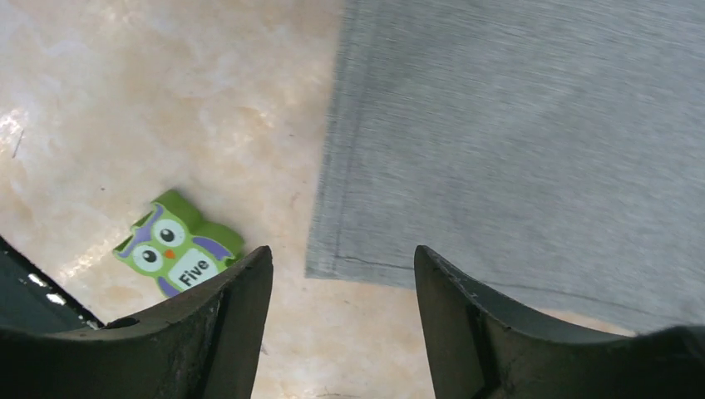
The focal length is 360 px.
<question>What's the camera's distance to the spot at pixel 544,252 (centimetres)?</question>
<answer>Somewhere near 22.0 cm.</answer>
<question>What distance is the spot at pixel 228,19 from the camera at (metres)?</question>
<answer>0.176 m.</answer>
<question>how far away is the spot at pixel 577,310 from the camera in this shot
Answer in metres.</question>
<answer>Close to 0.236 m.</answer>
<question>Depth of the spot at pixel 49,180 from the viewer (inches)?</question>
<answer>8.2 in, roughly.</answer>
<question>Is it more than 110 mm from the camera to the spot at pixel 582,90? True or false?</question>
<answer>True.</answer>
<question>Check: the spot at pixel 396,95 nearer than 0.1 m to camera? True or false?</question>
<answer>False.</answer>
